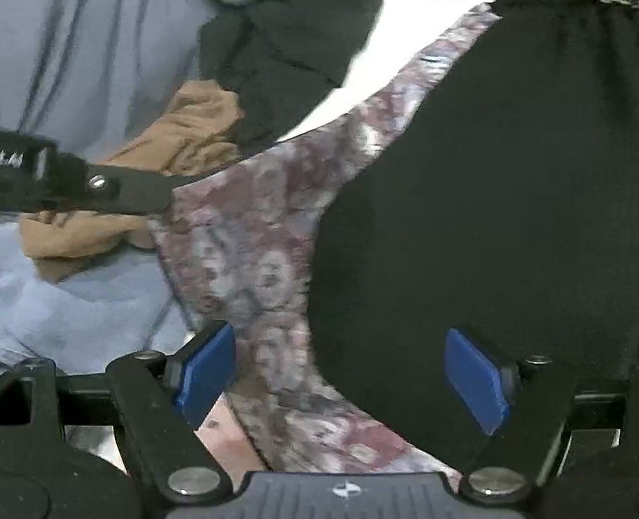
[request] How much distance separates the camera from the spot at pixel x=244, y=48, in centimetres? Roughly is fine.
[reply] Its depth is about 62 cm.
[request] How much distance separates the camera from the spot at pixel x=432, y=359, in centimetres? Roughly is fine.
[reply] Its depth is about 30 cm.
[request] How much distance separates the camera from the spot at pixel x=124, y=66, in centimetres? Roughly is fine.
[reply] Its depth is about 62 cm.
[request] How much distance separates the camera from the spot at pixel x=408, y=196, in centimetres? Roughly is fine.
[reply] Its depth is about 39 cm.
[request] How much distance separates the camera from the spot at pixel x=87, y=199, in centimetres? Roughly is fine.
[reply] Its depth is about 24 cm.
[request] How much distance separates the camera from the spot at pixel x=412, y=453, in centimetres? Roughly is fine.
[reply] Its depth is about 27 cm.
